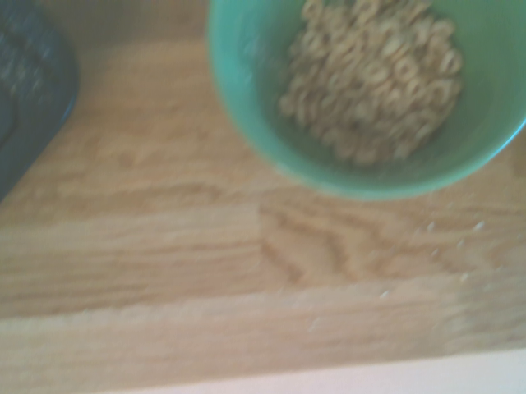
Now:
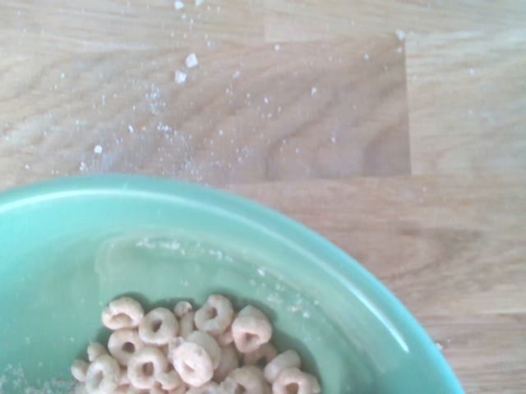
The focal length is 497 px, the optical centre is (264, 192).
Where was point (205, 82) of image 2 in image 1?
out of view
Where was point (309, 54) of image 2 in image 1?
out of view
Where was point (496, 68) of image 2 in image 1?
out of view
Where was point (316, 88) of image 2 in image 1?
out of view
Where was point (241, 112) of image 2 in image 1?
out of view
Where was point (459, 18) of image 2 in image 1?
out of view
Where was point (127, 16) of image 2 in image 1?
out of view
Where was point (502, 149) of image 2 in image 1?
out of view
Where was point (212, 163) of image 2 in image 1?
out of view
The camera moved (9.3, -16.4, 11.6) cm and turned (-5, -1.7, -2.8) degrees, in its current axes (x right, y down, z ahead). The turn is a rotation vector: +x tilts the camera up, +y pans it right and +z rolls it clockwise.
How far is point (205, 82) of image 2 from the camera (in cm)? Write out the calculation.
In image 1: out of view, so can't triangulate
Estimated depth ≈ 18.1 cm
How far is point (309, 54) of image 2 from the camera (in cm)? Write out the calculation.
In image 1: out of view, so can't triangulate
Estimated depth ≈ 18.0 cm
